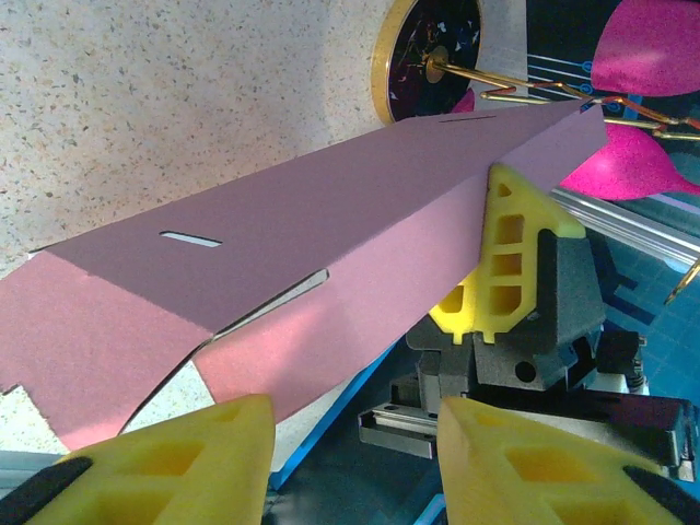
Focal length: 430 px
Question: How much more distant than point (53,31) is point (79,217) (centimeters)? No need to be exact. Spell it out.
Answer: six centimetres

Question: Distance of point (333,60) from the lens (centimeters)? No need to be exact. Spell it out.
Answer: thirty-seven centimetres

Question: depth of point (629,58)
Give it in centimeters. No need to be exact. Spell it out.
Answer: thirty-nine centimetres

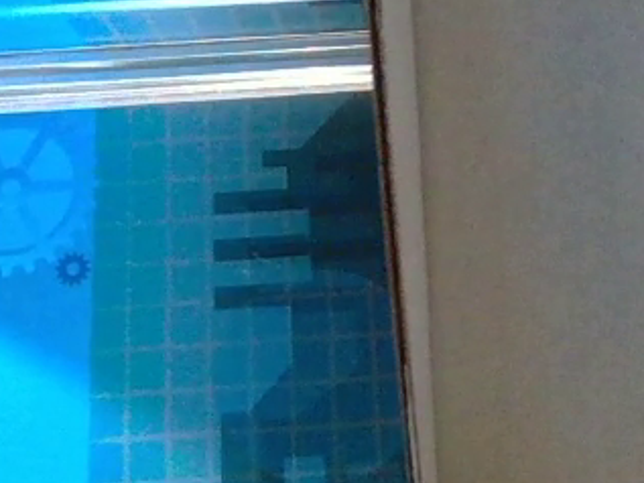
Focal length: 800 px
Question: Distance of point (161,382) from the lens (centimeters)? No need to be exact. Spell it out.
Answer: sixty-nine centimetres

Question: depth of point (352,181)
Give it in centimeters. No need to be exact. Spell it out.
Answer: seventy-two centimetres

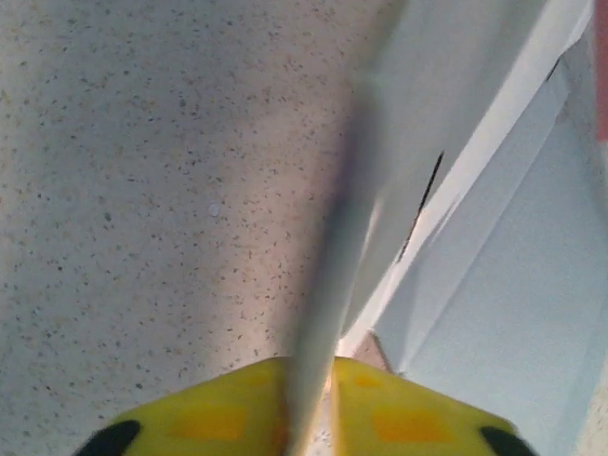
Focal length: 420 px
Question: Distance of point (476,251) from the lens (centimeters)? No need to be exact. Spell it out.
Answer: thirty centimetres

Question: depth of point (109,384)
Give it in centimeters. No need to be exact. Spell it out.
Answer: twenty-five centimetres

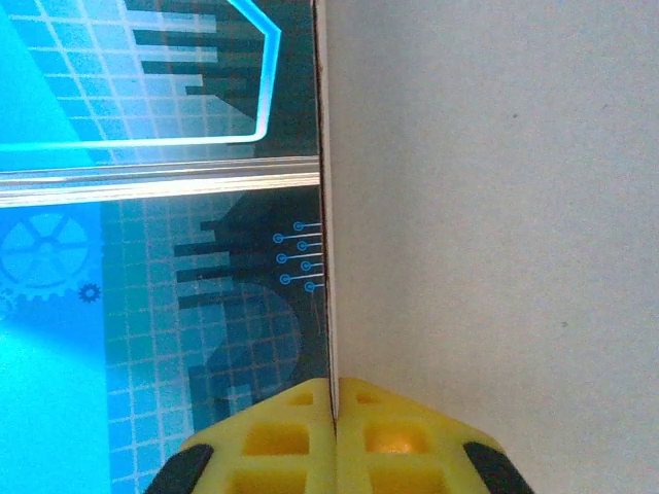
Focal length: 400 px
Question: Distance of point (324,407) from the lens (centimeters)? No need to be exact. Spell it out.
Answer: eight centimetres

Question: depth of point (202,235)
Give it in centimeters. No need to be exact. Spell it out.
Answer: sixty-seven centimetres

